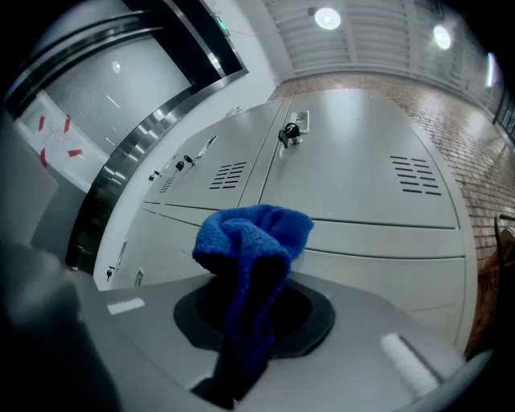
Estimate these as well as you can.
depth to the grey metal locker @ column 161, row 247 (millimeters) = 204
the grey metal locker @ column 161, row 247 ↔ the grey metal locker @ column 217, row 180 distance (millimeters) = 182
